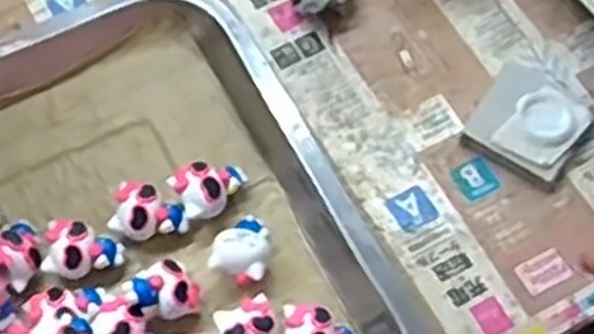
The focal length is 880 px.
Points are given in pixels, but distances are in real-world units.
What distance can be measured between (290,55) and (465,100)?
0.093 metres

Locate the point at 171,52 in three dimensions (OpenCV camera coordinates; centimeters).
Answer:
(-6.5, -5.9, 46.1)

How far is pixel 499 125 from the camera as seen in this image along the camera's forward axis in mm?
439

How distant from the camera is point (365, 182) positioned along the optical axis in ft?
1.426

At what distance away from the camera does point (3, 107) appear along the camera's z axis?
0.444 meters

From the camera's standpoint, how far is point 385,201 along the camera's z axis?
429mm

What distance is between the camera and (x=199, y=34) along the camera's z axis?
0.455 meters

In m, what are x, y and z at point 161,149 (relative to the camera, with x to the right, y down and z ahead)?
(-0.067, -0.008, 0.437)

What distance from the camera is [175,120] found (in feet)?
1.457

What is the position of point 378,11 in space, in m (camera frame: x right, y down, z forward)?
(0.042, -0.082, 0.483)

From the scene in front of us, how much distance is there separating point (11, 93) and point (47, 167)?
4.9 centimetres

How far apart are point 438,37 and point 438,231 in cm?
11.2

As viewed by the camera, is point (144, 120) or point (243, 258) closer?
point (243, 258)

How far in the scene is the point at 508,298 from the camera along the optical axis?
0.409 m

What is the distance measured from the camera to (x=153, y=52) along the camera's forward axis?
1.510ft

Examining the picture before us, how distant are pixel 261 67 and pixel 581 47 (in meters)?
0.168

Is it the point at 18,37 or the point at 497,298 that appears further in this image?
the point at 18,37

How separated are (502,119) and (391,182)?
62 millimetres

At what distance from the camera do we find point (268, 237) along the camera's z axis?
0.400 metres

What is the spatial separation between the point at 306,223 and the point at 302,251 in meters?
0.014

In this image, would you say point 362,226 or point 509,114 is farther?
point 509,114
